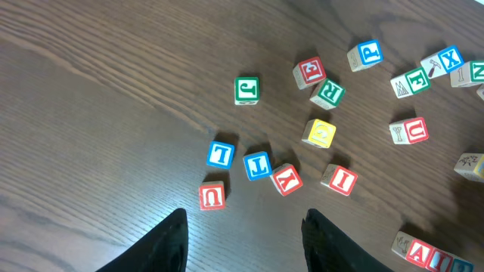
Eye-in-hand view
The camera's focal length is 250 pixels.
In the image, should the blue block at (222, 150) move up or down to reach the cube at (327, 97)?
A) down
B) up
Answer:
B)
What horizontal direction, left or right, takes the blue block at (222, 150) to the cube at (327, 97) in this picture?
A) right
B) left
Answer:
A)
